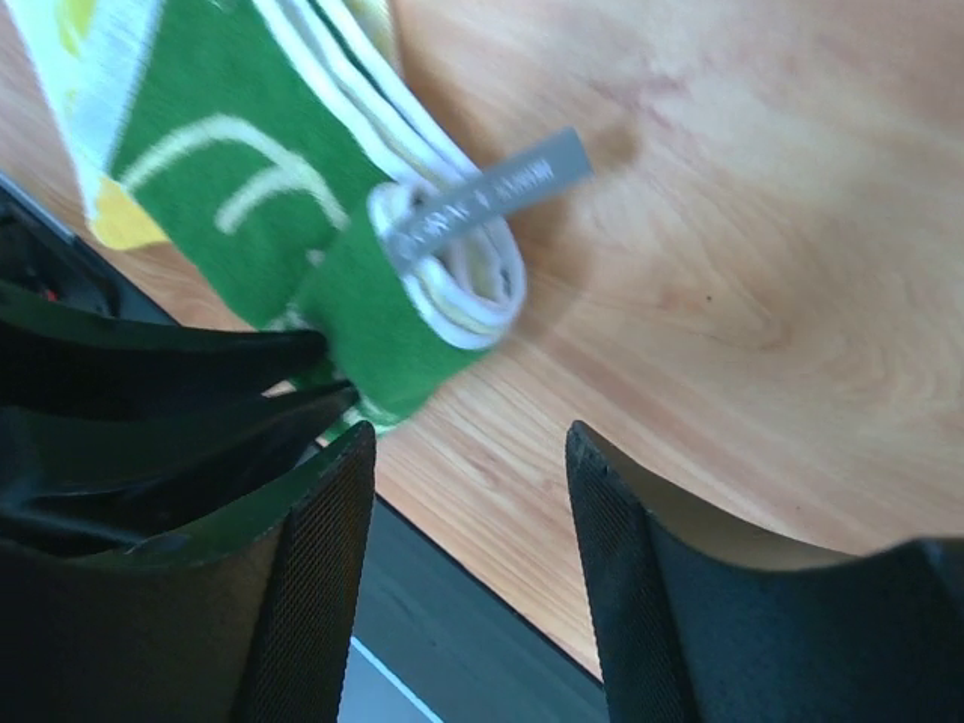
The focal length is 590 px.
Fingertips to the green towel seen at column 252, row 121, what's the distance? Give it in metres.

0.13 metres

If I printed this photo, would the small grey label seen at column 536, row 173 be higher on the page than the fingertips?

yes

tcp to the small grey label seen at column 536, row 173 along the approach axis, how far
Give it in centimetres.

4 centimetres

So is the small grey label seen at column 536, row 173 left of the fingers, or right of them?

right

